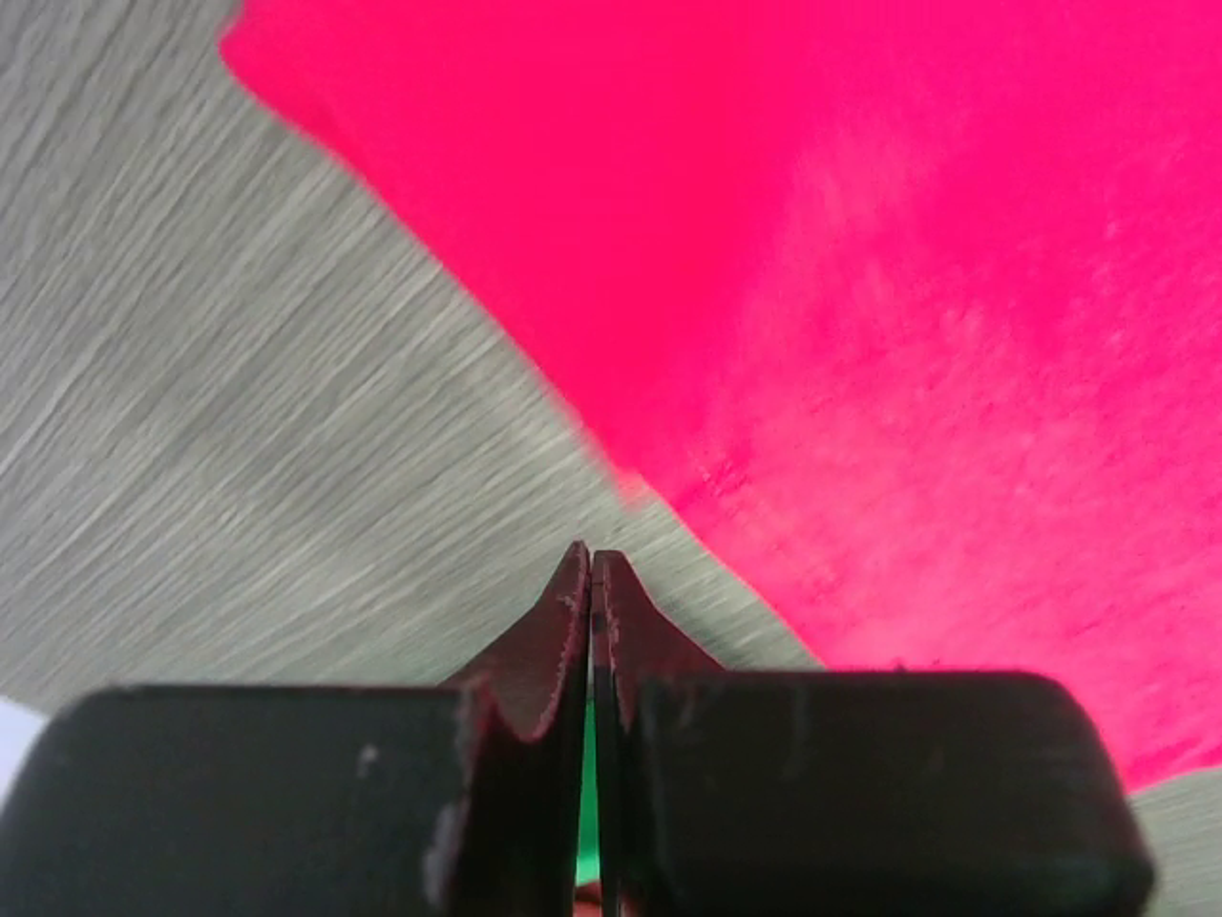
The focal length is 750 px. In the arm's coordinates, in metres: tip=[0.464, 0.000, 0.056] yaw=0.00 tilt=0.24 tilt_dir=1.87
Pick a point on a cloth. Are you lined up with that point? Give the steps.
Cloth: pixel (863, 272)
Spot straight below the gripper: (609, 439)
Offset right in the picture ~ 0.051 m
Offset up in the picture ~ 0.045 m
Picture right, in the arm's axes = (cos(yaw), sin(yaw)) = (cos(0.00), sin(0.00)) = (1.000, 0.000)
Picture up, in the arm's axes = (-sin(yaw), cos(yaw)) = (0.000, 1.000)
Move = offset right * picture right + offset up * picture up = 0.051 * (1.000, 0.000) + 0.045 * (0.000, 1.000) = (0.051, 0.045) m
Goal = tip + move = (0.464, 0.000) + (0.051, 0.045) = (0.515, 0.045) m
Distance to move = sqrt(0.051**2 + 0.045**2) = 0.068 m
Lined up (within 0.02 m)? 0.068 >= 0.02, so no
